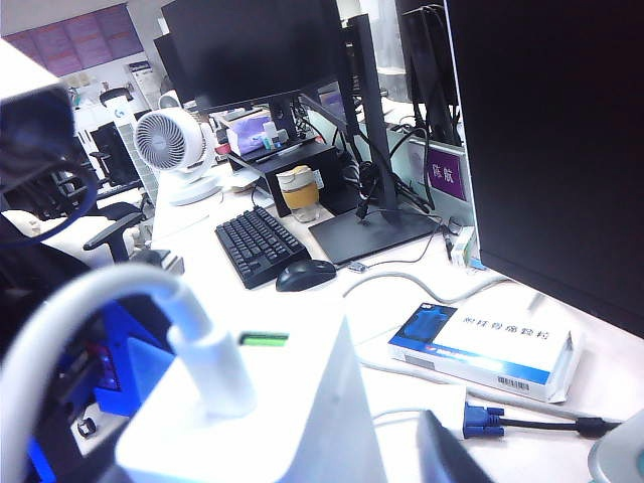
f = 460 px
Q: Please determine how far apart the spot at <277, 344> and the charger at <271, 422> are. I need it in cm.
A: 1.9 cm
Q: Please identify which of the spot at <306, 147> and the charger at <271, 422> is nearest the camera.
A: the charger at <271, 422>
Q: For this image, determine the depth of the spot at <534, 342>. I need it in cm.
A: 50.9 cm
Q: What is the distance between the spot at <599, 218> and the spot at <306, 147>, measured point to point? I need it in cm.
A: 108.1 cm
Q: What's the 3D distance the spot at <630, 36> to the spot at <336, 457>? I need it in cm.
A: 22.0 cm
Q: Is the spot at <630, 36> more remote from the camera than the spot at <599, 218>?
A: no
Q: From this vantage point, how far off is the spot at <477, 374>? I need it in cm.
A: 50.3 cm
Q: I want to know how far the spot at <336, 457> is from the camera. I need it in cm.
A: 8.9 cm
